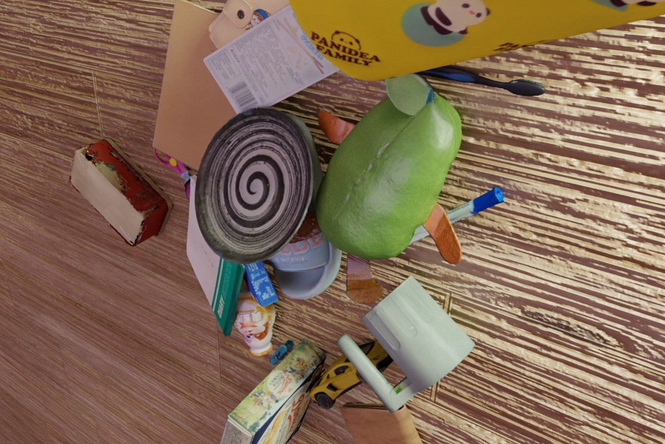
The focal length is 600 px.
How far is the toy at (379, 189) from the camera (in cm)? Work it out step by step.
Opposite edges: (417, 75), (358, 302)
Actual span ≈ 24.6 cm
Span in the image = sqrt((417 - 358)^2 + (302 - 75)^2) = 235 px
Distance = focal length * actual span / span in the image = 600 * 24.6 / 235 = 62.8 cm
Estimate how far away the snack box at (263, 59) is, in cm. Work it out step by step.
Opposite edges: (222, 92), (309, 39)
Actual span ≈ 11.2 cm
Span in the image = sqrt((309 - 222)^2 + (92 - 39)^2) = 102 px
Distance = focal length * actual span / span in the image = 600 * 11.2 / 102 = 65.9 cm
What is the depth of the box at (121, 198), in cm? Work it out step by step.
Opposite edges: (78, 149), (158, 233)
Actual span ≈ 18.3 cm
Span in the image = sqrt((158 - 78)^2 + (233 - 149)^2) = 116 px
Distance = focal length * actual span / span in the image = 600 * 18.3 / 116 = 94.7 cm
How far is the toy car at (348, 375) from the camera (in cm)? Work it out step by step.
Opposite edges: (311, 399), (383, 348)
Actual span ≈ 11.3 cm
Span in the image = sqrt((383 - 311)^2 + (399 - 348)^2) = 88 px
Distance = focal length * actual span / span in the image = 600 * 11.3 / 88 = 77.0 cm
